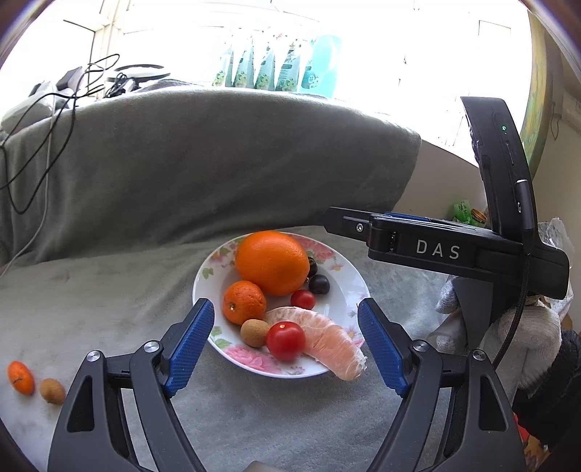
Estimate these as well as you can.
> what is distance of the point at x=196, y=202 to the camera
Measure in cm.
28.2 centimeters.
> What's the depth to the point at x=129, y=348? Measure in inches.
6.1 inches.
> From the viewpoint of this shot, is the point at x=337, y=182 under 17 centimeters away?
No.
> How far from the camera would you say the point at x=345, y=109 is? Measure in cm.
27.8 centimeters.
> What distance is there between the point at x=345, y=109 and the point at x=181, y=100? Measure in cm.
22.3 centimeters.
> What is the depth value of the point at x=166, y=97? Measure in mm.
185 millimeters.
